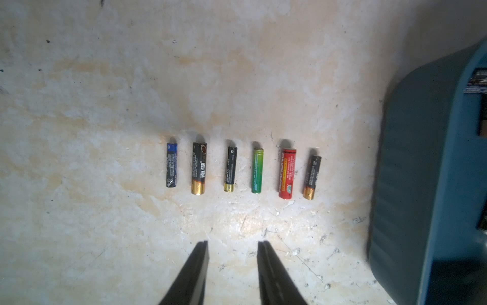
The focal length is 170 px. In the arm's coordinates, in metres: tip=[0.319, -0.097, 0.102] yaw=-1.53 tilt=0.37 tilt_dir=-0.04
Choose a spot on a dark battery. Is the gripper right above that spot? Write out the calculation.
Dark battery: pixel (198, 173)
Spot straight below the gripper: (235, 194)
Offset right in the image: about -0.036 m
Offset up in the image: about 0.024 m
Image right, in the arm's axes = (cos(yaw), sin(yaw)) = (cos(-1.53), sin(-1.53)) = (0.041, -0.999)
Image up, in the arm's axes = (-sin(yaw), cos(yaw)) = (0.999, 0.041)
Move = offset right * image right + offset up * image up = -0.036 * (0.041, -0.999) + 0.024 * (0.999, 0.041) = (0.022, 0.037) m
New position = tip + move = (0.319, -0.097) + (0.022, 0.037) = (0.341, -0.060) m
Length of the move = sqrt(0.022^2 + 0.037^2) = 0.043 m
Lined up (within 0.02 m)? 0.043 >= 0.02, so no
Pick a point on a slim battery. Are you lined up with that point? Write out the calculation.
Slim battery: pixel (232, 149)
Spot straight below the gripper: (235, 194)
Offset right in the image: about -0.003 m
Offset up in the image: about 0.045 m
Image right, in the arm's axes = (cos(yaw), sin(yaw)) = (cos(-1.53), sin(-1.53)) = (0.041, -0.999)
Image up, in the arm's axes = (-sin(yaw), cos(yaw)) = (0.999, 0.041)
Move = offset right * image right + offset up * image up = -0.003 * (0.041, -0.999) + 0.045 * (0.999, 0.041) = (0.045, 0.005) m
New position = tip + move = (0.319, -0.097) + (0.045, 0.005) = (0.364, -0.092) m
Length of the move = sqrt(0.045^2 + 0.005^2) = 0.045 m
Lined up (within 0.02 m)? 0.045 >= 0.02, so no
